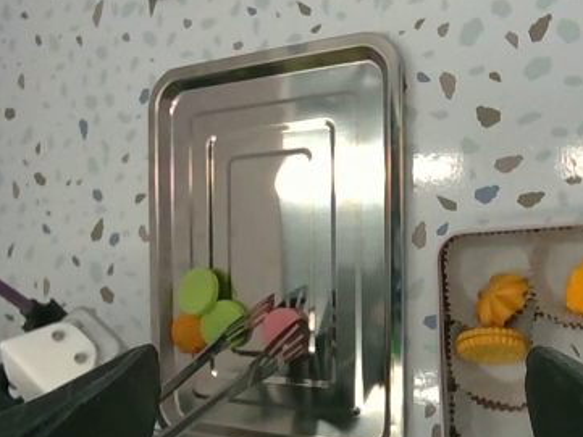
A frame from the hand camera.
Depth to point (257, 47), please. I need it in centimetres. It's about 57.7 cm away.
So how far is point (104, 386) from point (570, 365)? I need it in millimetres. Looks like 90 mm.
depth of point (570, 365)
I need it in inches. About 4.7 in from the camera.
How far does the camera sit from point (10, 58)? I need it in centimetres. That's 76.0 cm.
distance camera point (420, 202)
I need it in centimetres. The depth is 48.5 cm.
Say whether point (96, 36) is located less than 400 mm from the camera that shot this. No
